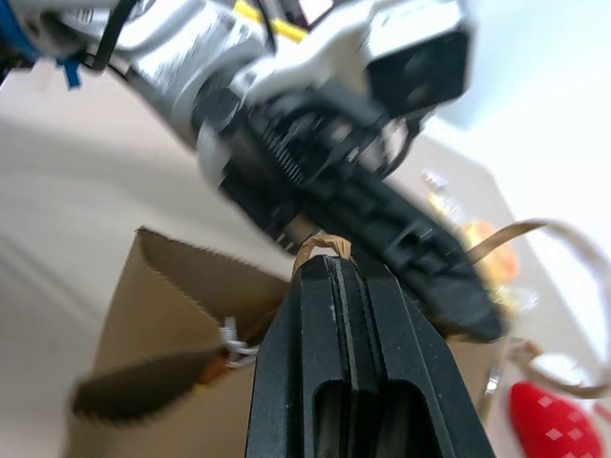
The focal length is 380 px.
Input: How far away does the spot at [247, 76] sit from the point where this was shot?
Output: 154mm.
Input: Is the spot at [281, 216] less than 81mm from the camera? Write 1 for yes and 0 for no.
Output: 0
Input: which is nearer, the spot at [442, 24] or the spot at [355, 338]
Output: The spot at [355, 338].
